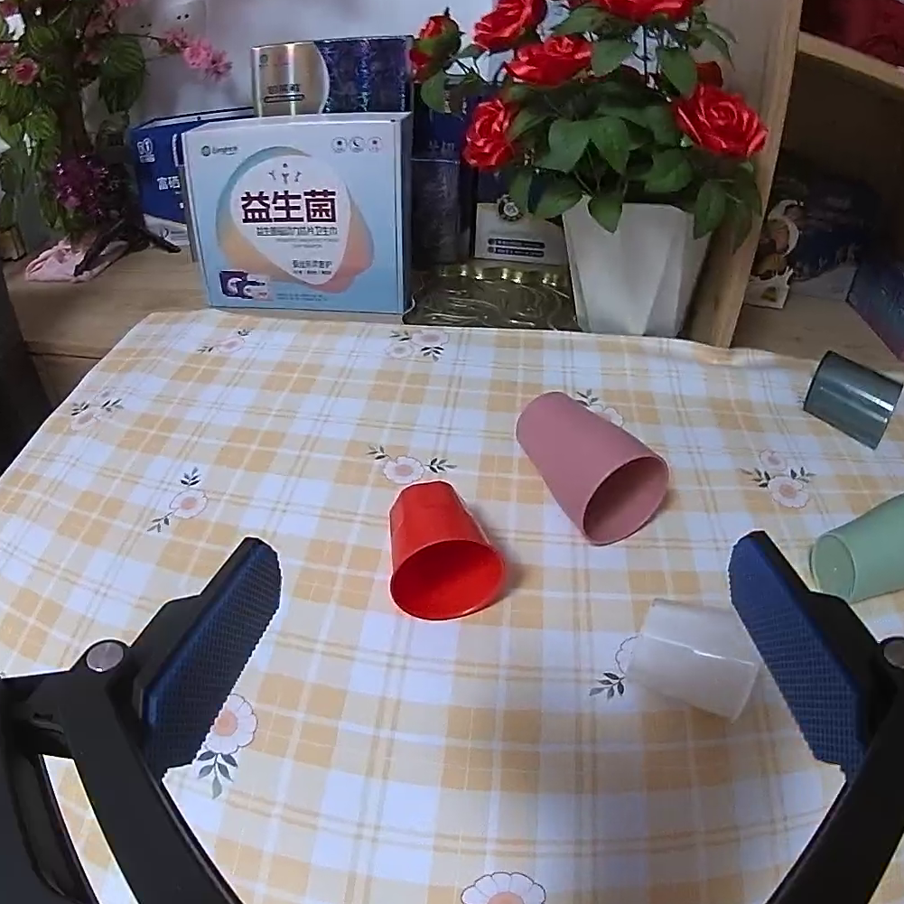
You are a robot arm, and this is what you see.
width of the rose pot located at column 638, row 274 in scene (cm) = 14
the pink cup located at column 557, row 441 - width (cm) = 6
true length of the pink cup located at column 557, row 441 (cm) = 12
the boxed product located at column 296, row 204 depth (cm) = 60
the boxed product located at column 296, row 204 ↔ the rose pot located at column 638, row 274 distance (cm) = 39
